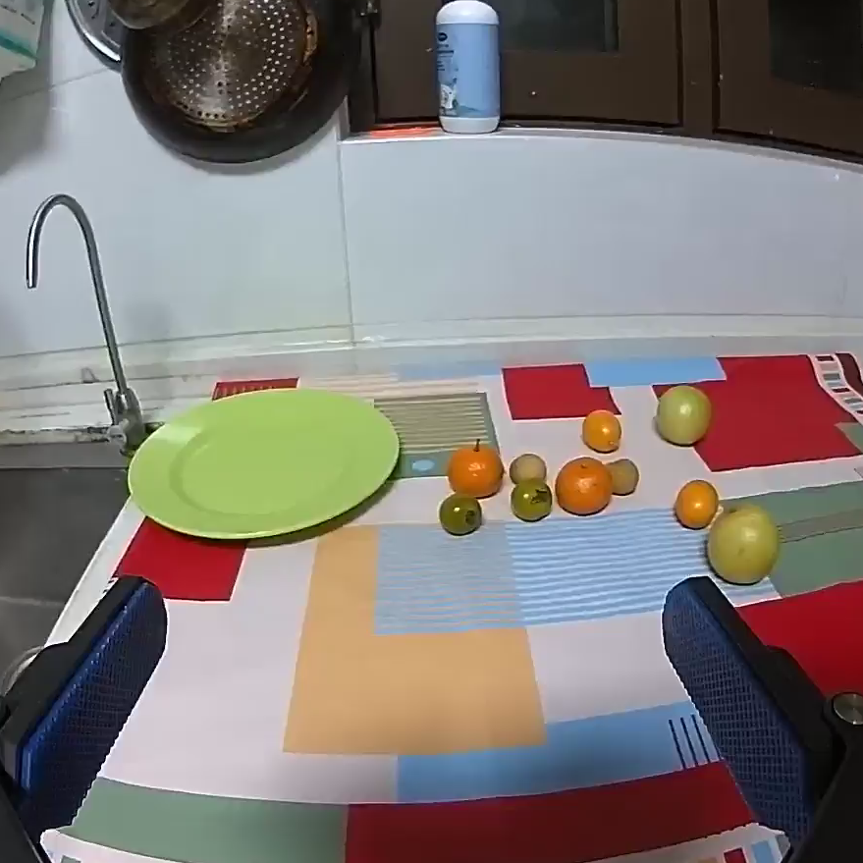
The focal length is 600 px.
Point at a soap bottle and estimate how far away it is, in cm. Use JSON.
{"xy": [467, 23], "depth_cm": 47.5}
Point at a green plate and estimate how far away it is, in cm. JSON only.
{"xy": [271, 461], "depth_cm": 48.3}
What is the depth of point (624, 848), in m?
0.20
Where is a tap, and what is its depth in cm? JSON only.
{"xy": [124, 408], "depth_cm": 53.5}
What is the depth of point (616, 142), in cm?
52.6
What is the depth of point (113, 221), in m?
0.55
